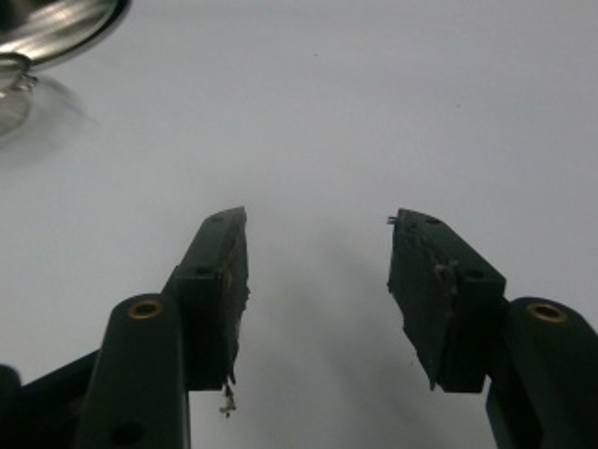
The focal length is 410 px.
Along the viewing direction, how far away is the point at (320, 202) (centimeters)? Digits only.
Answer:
19.0
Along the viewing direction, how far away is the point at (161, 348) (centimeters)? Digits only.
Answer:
6.0
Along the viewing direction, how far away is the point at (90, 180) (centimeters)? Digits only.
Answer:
19.7
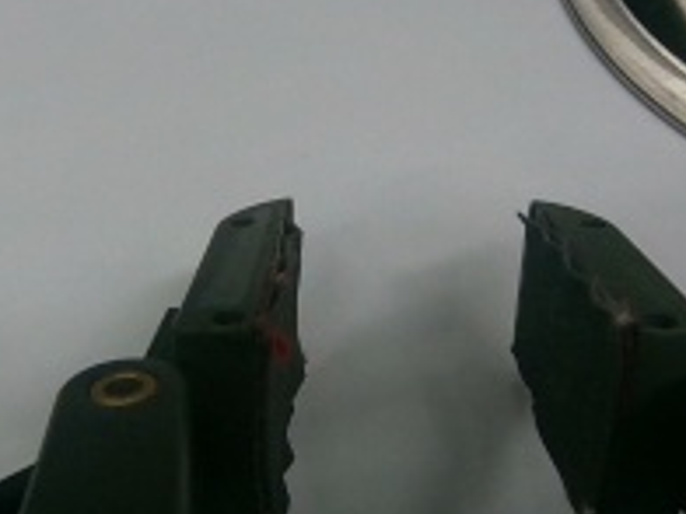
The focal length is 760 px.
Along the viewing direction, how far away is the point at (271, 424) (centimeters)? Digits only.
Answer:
7.2
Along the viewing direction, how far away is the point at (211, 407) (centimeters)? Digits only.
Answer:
6.9
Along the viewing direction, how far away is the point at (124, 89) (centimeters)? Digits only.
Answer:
14.7
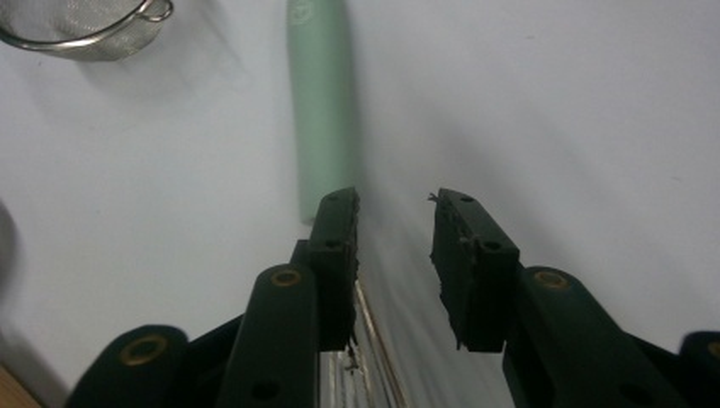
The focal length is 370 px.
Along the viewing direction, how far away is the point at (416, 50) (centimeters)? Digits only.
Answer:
16.7
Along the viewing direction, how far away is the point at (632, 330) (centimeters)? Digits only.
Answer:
14.6
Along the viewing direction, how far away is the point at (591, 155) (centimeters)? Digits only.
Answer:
15.9
